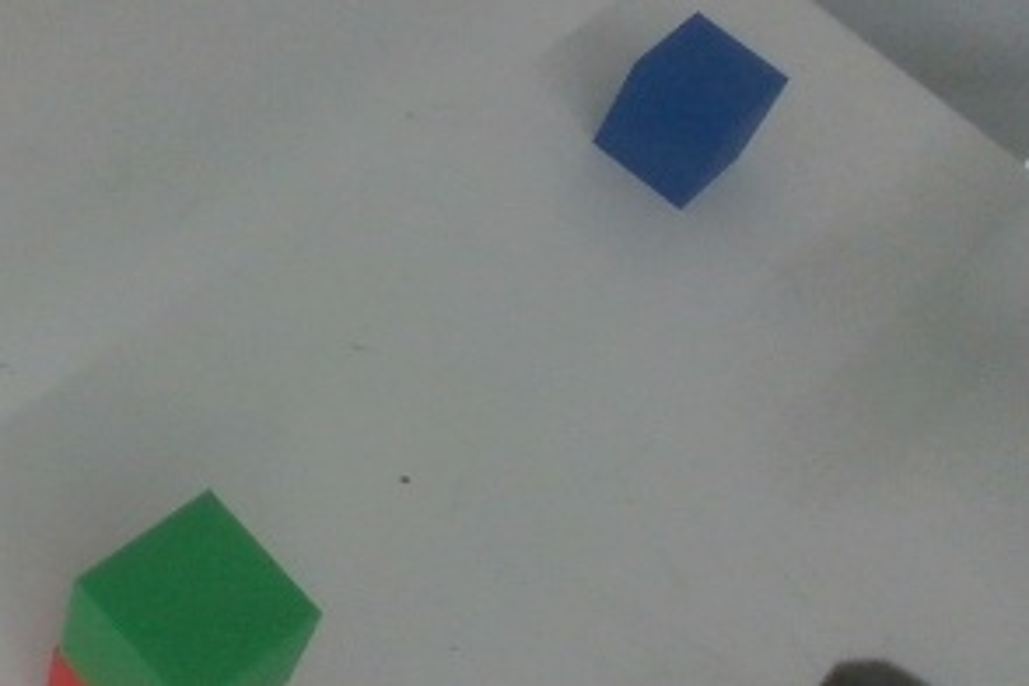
The real width of the blue cube seen at (694, 99) is roughly 57 millimeters.
